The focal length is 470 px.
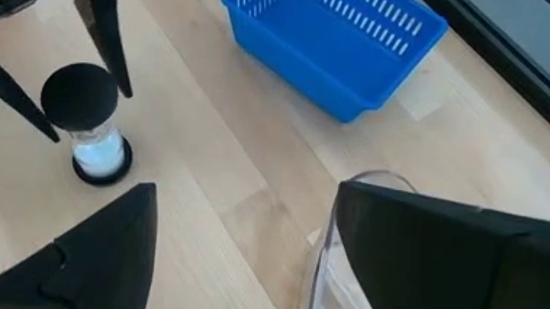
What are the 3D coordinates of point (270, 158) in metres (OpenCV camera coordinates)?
(-0.005, 0.003, 0.383)

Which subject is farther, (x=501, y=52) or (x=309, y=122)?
(x=501, y=52)

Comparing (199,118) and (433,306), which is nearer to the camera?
(433,306)

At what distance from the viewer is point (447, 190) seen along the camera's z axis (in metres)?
0.398

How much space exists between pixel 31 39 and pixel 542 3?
177.2 cm

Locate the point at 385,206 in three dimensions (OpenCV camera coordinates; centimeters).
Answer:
(1.9, 0.9, 8.8)

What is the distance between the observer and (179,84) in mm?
397

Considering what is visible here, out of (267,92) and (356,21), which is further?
(356,21)

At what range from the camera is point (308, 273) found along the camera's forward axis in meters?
0.352

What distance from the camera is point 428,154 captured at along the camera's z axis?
40.9 centimetres

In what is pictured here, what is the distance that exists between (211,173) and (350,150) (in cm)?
11.6

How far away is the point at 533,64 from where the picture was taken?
441 mm

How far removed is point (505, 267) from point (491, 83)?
1.396ft

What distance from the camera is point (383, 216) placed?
0.289 ft

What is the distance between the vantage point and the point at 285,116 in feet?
1.315

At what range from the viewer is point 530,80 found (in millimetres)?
436

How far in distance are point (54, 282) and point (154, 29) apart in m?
0.389
